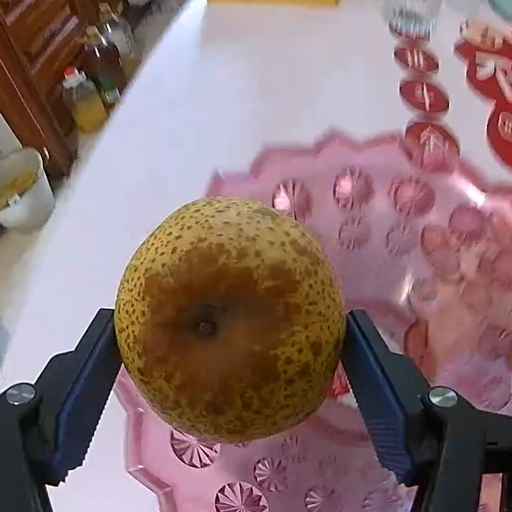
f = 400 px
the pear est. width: 2.4 inches
